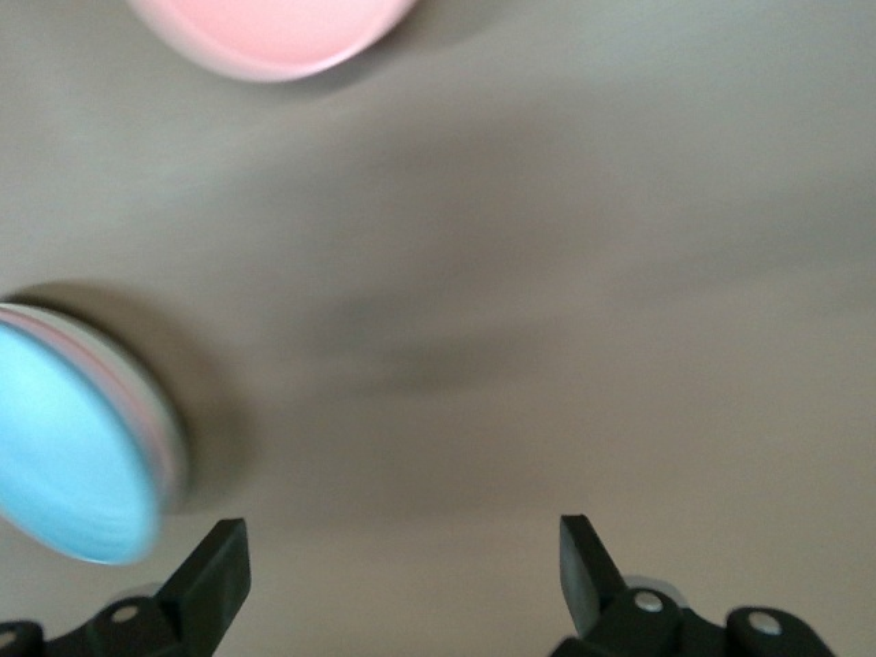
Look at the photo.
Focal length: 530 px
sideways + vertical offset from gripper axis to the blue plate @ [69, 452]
The sideways and vertical offset from the gripper's axis to the blue plate @ [69, 452] is 0.240 m to the left and 0.045 m down.
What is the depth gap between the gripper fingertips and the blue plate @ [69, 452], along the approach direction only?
That'd be 0.190 m.
